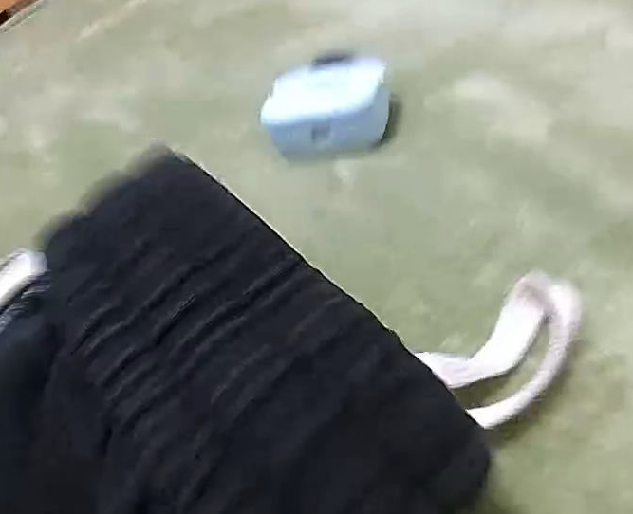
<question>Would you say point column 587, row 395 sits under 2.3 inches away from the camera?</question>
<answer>no</answer>
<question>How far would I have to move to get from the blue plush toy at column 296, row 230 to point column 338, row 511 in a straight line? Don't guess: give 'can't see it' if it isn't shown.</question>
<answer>can't see it</answer>
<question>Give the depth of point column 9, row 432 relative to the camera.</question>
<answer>Roughly 5.0 inches.</answer>
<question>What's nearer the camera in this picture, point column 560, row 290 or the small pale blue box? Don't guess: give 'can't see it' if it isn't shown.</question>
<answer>Point column 560, row 290 is closest.</answer>
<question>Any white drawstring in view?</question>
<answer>yes</answer>
